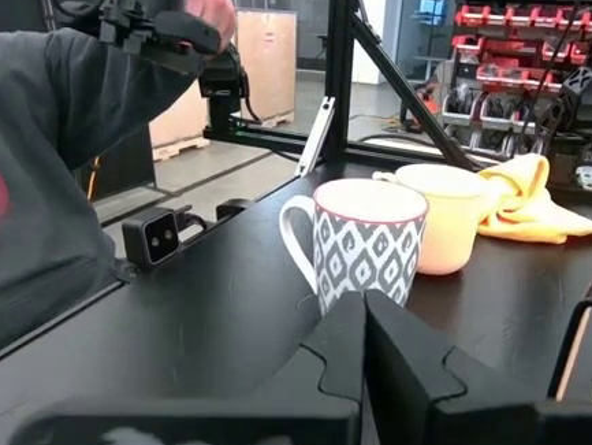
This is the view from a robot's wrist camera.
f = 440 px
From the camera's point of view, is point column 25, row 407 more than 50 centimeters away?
No.
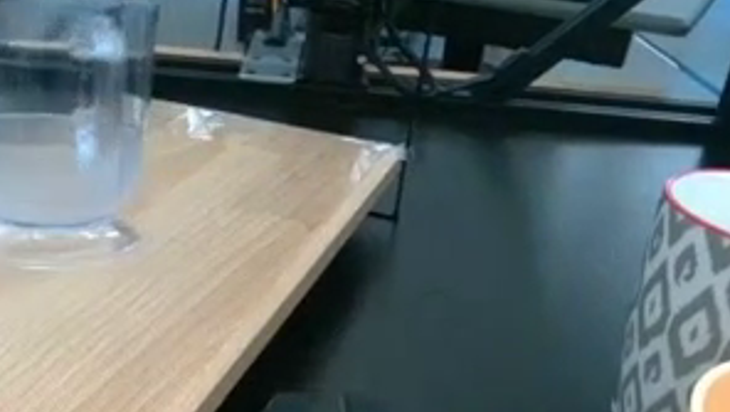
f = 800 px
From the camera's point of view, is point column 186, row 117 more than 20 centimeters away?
Yes.
